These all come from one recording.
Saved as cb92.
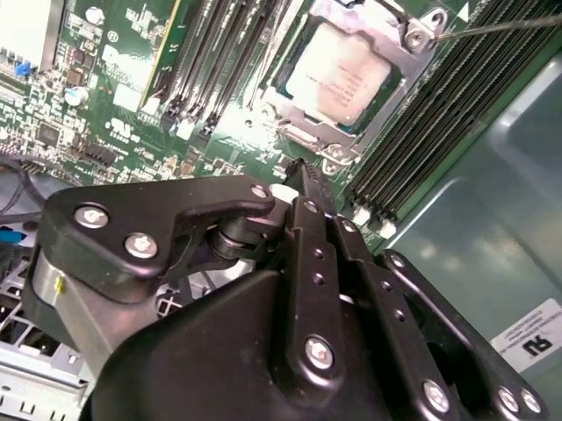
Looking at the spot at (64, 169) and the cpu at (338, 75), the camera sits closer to the cpu at (338, 75).
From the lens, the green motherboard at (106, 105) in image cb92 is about 200 mm away.
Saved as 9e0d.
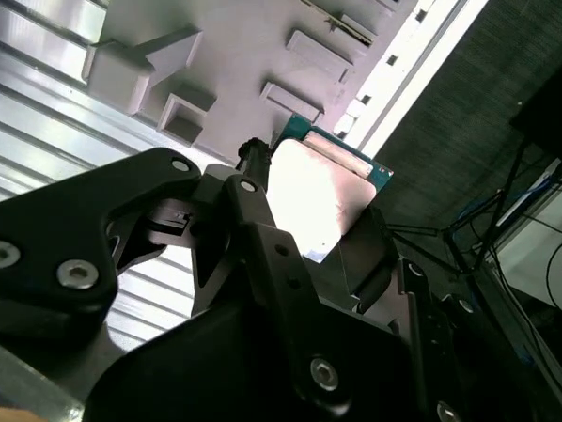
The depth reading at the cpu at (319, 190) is 146 mm.
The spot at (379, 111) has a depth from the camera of 348 mm.
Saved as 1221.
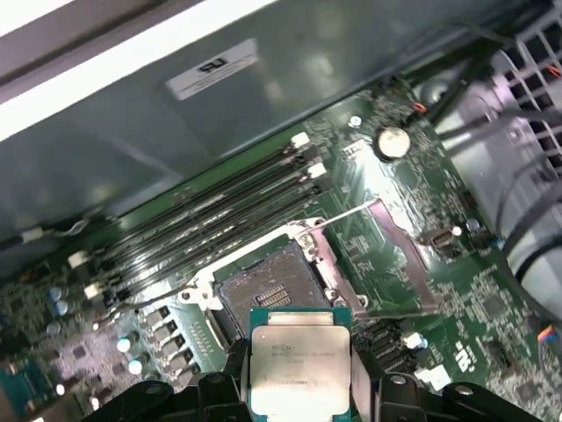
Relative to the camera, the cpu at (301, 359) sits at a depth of 150 mm.
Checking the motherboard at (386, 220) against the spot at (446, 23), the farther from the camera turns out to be the motherboard at (386, 220).
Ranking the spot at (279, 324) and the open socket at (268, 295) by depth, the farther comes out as the open socket at (268, 295).
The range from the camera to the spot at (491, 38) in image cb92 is 173 mm.
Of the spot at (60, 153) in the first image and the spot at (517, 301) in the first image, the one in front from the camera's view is the spot at (517, 301) in the first image.
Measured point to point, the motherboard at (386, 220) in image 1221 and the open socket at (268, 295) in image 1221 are 89 mm apart.
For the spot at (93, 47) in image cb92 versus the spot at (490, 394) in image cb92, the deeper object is the spot at (93, 47) in image cb92.
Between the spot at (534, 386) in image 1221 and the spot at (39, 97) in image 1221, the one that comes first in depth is the spot at (39, 97) in image 1221.
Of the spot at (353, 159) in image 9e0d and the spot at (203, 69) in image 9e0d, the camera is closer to the spot at (353, 159) in image 9e0d.
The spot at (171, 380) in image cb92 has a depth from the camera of 55 mm.
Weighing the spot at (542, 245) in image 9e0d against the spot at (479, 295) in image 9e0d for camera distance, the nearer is the spot at (479, 295) in image 9e0d.
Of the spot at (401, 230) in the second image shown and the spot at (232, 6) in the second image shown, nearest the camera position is the spot at (232, 6) in the second image shown.
